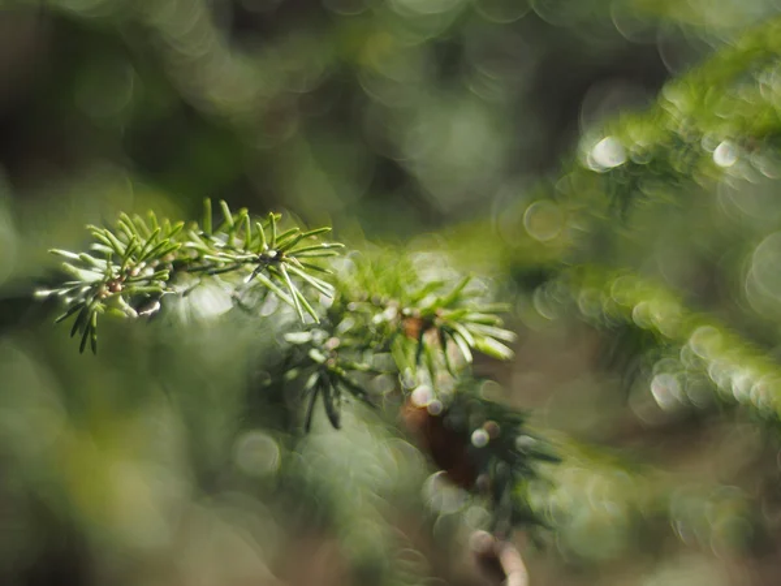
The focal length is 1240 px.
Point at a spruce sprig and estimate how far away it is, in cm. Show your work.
Location: (182, 251)
Opposite edges: (37, 293), (341, 246)
Size in pixels = √((341 − 37)² + (293 − 246)²) = 308 px
Physical size ≈ 7.0 cm
Distance = focal length × physical size / size in pixels = 1240 × 7.0 / 308 = 28.2 cm
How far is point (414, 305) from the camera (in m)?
0.303
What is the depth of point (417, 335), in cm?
30.6
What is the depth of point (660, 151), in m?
0.344
